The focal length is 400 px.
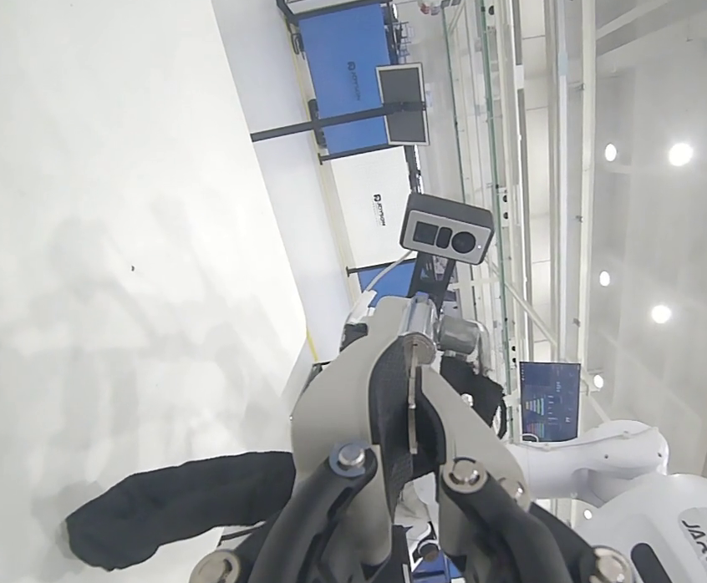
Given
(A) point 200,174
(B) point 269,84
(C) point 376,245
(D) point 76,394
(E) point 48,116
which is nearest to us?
(D) point 76,394

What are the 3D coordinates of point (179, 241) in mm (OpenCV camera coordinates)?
(-165, -46, 415)

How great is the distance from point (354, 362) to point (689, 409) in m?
5.59

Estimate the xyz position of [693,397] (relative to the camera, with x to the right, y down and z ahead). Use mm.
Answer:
(3838, 1133, 3876)

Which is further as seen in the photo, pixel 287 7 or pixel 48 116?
pixel 287 7

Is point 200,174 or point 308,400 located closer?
point 308,400

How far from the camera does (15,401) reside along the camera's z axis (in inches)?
8.46

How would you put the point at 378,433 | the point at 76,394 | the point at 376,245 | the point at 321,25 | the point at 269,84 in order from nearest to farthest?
the point at 378,433, the point at 76,394, the point at 269,84, the point at 321,25, the point at 376,245

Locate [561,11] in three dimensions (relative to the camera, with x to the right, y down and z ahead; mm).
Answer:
(2042, -2788, 4073)

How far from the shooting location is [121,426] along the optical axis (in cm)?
27.9

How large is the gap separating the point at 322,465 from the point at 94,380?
0.24m

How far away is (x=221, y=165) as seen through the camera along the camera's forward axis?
1.821 feet

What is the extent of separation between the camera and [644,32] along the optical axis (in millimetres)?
4008

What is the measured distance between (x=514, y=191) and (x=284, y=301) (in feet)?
17.32

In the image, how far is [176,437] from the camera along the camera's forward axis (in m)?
0.33

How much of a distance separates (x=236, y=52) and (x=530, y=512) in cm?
360.1

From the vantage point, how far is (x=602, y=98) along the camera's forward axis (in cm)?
454.8

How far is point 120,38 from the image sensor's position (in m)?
0.40

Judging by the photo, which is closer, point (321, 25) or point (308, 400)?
point (308, 400)

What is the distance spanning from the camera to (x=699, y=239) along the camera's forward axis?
12.147 feet

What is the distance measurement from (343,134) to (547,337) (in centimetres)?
359.6

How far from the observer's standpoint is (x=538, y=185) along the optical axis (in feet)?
16.92

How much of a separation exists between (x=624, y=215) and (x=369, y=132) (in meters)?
3.07
